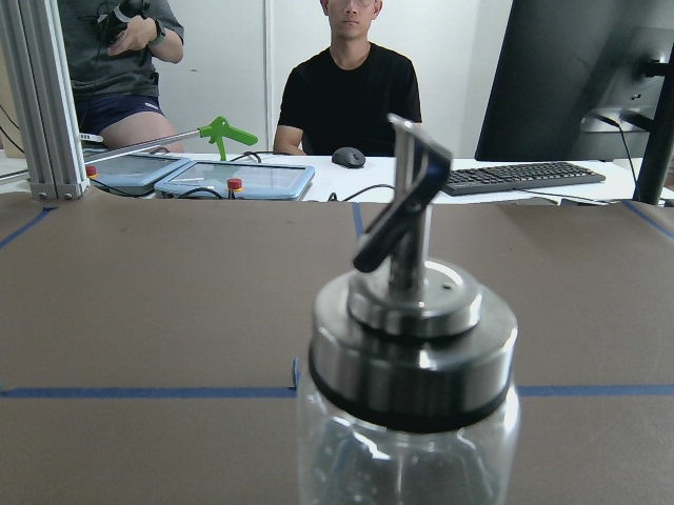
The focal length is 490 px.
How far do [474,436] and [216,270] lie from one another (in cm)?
41.7

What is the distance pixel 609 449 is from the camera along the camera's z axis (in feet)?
0.977

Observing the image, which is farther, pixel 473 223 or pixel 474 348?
pixel 473 223

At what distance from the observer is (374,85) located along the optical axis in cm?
163.9

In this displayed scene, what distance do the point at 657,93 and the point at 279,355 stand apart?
814 mm

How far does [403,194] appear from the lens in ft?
0.353

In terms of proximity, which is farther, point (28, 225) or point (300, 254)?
point (28, 225)

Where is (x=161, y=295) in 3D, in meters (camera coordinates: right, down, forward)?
(-0.163, 0.041, 0.449)

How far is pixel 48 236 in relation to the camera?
0.561 metres

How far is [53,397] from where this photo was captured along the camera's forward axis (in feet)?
1.058

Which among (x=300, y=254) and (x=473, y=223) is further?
(x=473, y=223)

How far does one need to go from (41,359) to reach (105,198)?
0.370 meters

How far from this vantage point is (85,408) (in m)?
0.315

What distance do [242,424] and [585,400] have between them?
23.4cm

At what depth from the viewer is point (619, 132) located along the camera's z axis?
0.843 m

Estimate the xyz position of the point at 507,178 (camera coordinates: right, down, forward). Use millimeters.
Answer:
(401, -173, 1158)

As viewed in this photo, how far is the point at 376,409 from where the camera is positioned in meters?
0.107

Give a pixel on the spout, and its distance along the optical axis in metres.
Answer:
[405, 196], 0.106 metres
